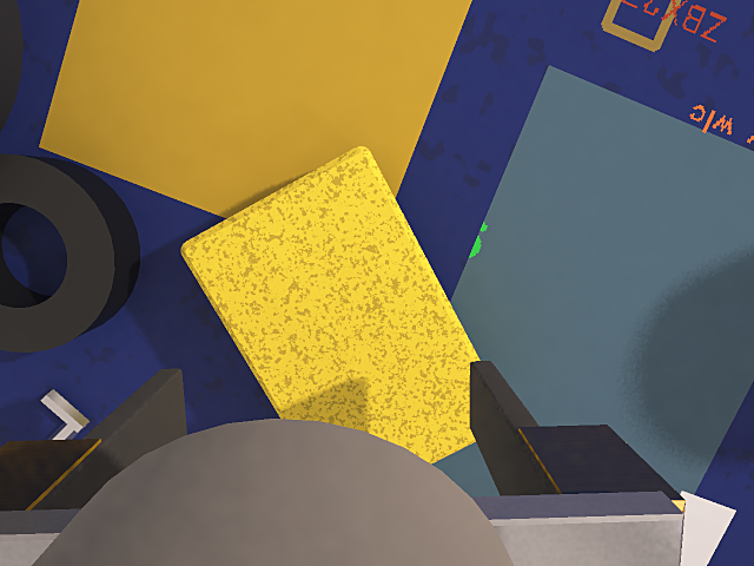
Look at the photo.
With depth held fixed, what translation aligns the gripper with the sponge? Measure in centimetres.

right: 0.2, up: 1.7

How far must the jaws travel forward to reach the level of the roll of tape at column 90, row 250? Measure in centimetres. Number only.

3.6

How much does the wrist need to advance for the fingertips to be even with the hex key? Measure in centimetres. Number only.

5.1

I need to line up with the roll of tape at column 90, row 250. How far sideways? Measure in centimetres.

left: 7.4

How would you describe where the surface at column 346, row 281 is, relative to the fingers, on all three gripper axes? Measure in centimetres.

right: 0.4, up: 2.5, forward: 2.6

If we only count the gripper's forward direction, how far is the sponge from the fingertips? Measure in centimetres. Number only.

2.6

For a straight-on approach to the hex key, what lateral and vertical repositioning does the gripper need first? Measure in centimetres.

left: 9.4, down: 2.5

